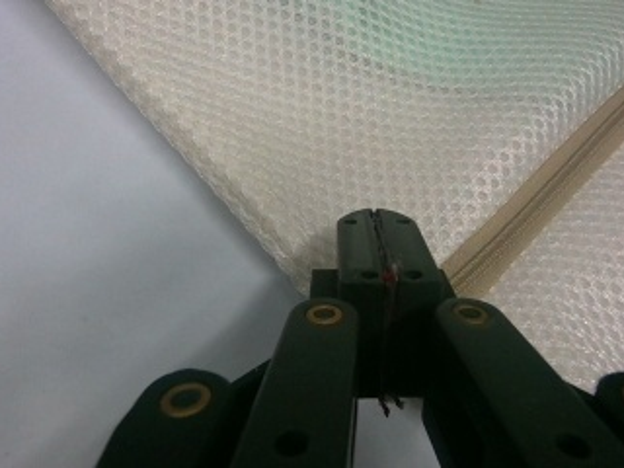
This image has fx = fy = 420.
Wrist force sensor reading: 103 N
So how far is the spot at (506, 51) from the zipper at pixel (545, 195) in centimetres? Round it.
6
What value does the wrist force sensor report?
103 N
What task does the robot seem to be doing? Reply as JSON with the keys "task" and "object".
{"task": "handling or approaching a fabric item", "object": "pale mesh item with a tan zipper"}
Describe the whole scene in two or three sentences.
A dark robotic gripper with brass-coloured rings at its joints reaches in from the bottom of the view. Beyond its closed fingertips lies a pale mesh fabric item with a tan zipper strip, resting on a plain whitish surface. A faint green tint shows in the mesh near the top.
